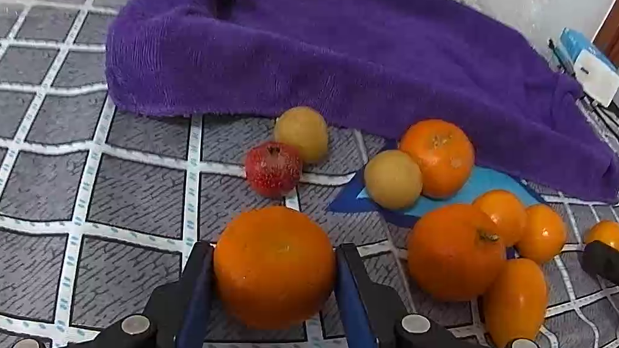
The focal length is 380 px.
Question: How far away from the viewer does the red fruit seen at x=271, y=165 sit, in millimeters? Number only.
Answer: 147

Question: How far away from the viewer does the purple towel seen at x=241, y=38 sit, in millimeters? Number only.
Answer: 164

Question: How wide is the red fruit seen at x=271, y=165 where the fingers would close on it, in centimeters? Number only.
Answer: 2.3

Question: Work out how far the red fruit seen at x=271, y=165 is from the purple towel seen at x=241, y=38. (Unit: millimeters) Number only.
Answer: 61

